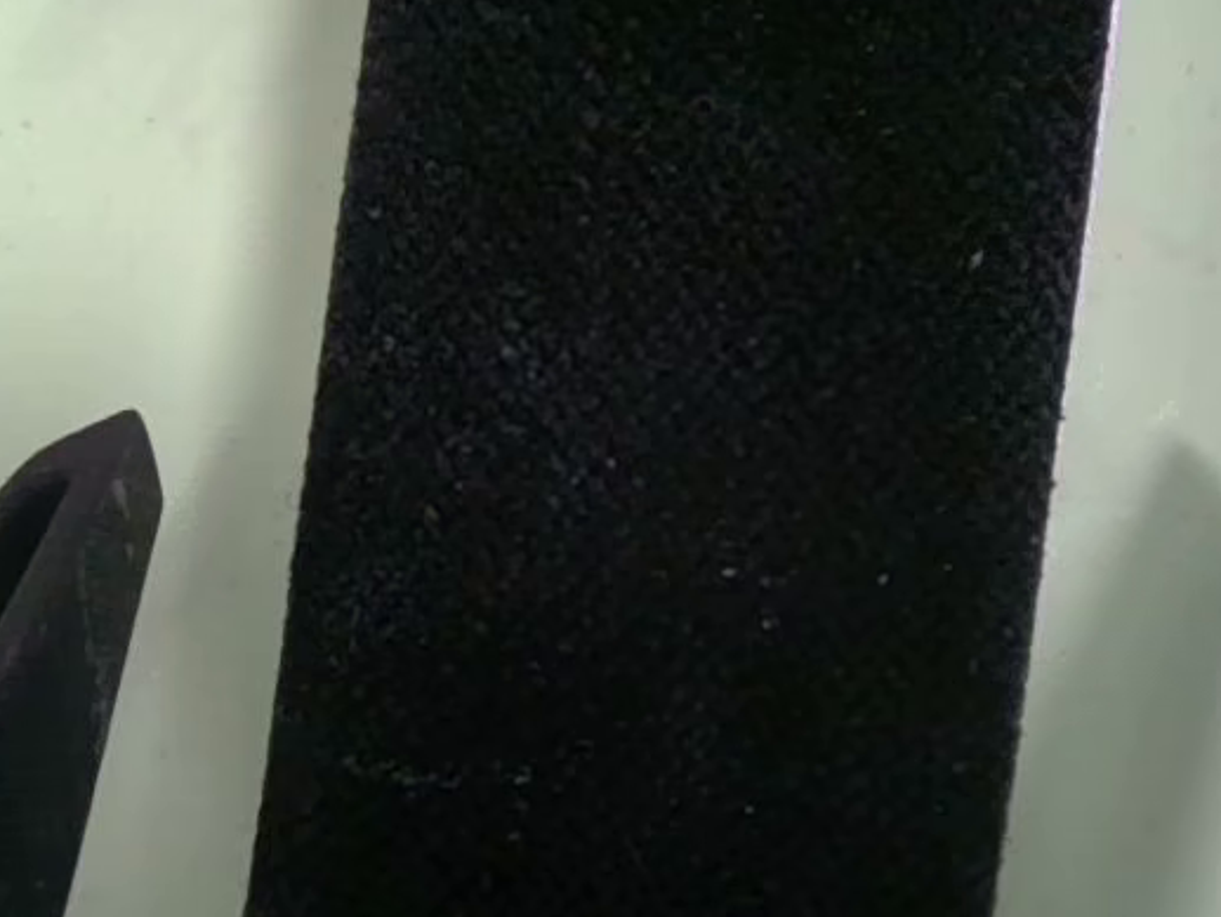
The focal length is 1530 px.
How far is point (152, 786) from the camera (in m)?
0.144
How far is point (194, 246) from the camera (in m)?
0.146
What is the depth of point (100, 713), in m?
0.112
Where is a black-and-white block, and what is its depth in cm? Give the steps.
Location: (684, 444)
Edges: (321, 362), (1053, 460)
Apparent size = sqrt((1053 - 321)^2 + (460 - 362)^2) = 739 px
Physical size ≈ 5.5 cm
Distance from the camera = focal length * physical size / apparent size = 1530 * 5.5 / 739 = 11.4 cm
